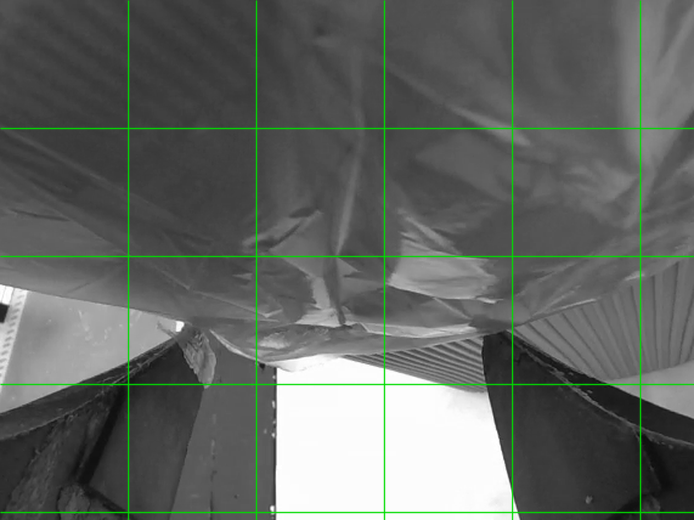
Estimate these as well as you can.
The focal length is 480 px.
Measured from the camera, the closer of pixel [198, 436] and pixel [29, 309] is pixel [198, 436].
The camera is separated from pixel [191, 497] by 39.0 cm.
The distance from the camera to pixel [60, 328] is 61.7 cm.
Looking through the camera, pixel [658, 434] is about 7.0 cm away.
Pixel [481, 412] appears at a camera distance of 29.6 cm.
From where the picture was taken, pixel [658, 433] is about 7.1 cm away.
